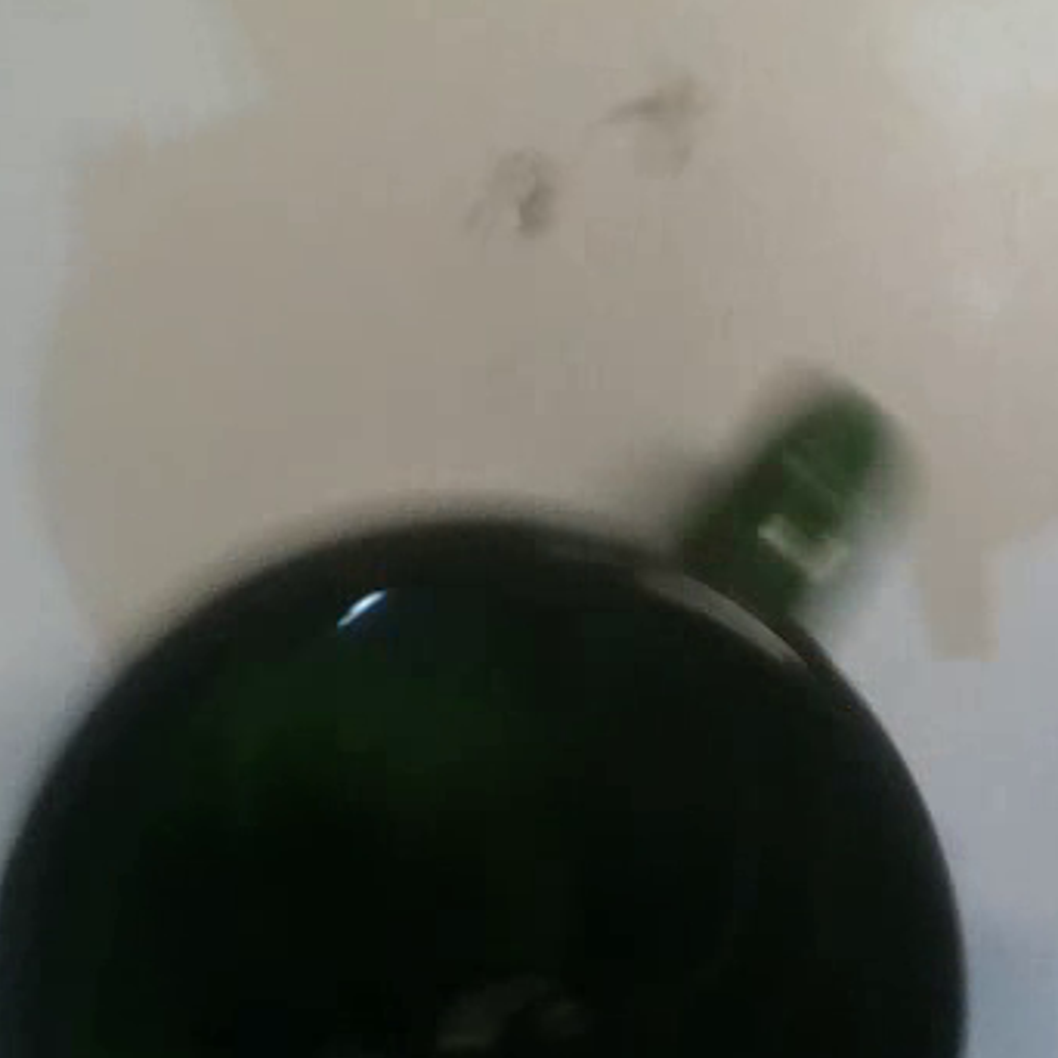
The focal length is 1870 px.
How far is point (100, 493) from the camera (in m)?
0.258
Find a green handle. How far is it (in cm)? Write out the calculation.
Pixel: (787, 521)
Edge pixels: (753, 459), (855, 557)
Size in the image = sqrt((855 - 753)^2 + (557 - 459)^2) = 141 px
True size: about 2.0 cm
Distance from the camera = focal length * true size / size in the image = 1870 * 2.0 / 141 = 26.5 cm
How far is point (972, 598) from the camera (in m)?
0.257
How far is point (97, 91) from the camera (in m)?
0.252
